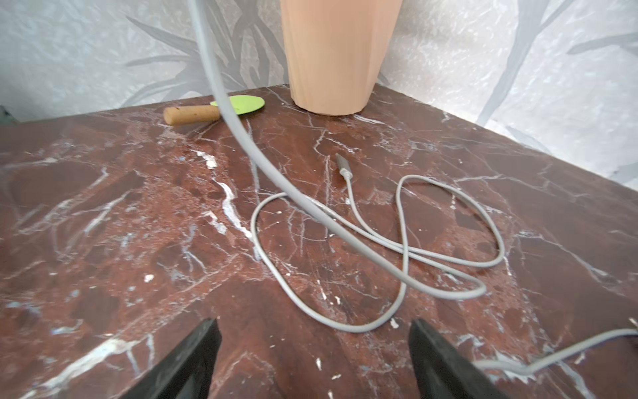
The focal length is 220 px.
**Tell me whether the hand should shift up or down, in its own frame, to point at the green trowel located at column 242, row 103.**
up

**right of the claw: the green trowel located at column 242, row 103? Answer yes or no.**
no

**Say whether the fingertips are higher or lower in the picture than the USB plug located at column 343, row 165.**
lower

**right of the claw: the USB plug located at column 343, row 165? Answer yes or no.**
yes

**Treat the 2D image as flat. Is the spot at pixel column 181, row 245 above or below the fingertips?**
above

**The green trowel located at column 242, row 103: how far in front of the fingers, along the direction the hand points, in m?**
roughly 0.388 m

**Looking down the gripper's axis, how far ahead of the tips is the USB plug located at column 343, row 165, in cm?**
roughly 21.0 cm

